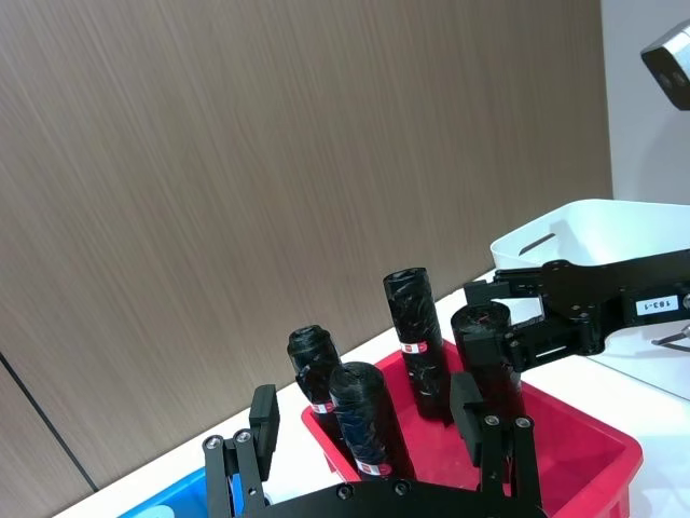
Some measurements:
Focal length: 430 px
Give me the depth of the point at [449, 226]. 68.4 centimetres
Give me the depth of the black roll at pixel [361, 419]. 29.0 centimetres
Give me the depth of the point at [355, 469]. 34.9 centimetres
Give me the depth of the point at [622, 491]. 27.4 centimetres
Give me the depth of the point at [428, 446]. 43.3 centimetres
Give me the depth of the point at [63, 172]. 43.9 centimetres
